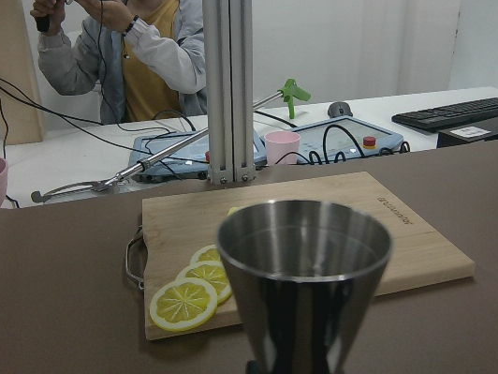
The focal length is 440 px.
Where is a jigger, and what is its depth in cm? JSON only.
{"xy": [304, 261], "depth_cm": 17.4}
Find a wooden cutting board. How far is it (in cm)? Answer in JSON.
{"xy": [182, 223], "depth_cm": 52.0}
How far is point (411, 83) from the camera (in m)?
2.531
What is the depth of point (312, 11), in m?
2.645
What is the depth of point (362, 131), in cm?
110.5
